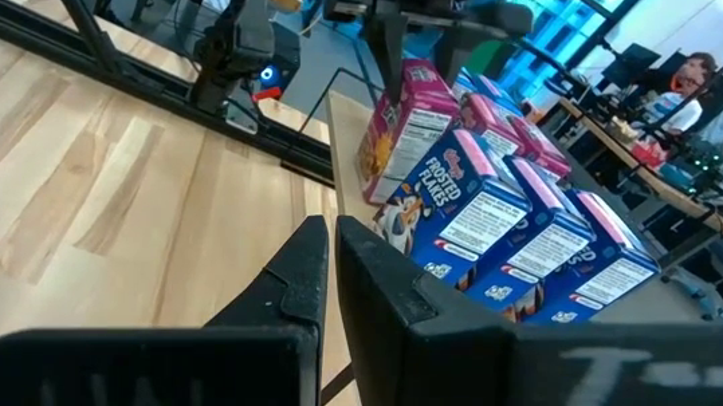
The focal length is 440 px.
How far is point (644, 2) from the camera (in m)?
4.26
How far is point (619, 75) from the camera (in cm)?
359.6
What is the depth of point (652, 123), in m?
3.12
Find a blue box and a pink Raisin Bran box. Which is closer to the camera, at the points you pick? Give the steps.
Blue box: pixel (612, 267), depth ~ 30.7 cm
Pink Raisin Bran box: pixel (409, 125), depth ~ 36.9 cm
Comparison: 30.7 < 36.9
Answer: blue box
